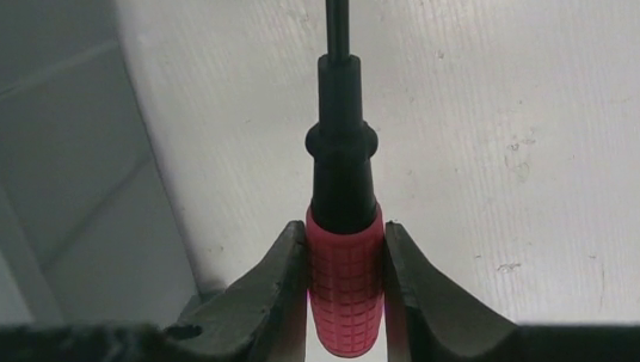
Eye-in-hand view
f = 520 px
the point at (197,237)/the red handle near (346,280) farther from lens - the point at (197,237)
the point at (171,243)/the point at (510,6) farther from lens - the point at (171,243)
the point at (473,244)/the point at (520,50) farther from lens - the point at (473,244)
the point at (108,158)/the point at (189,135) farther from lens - the point at (189,135)
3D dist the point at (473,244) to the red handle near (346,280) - 243 mm
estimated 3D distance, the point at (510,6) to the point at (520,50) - 27 mm
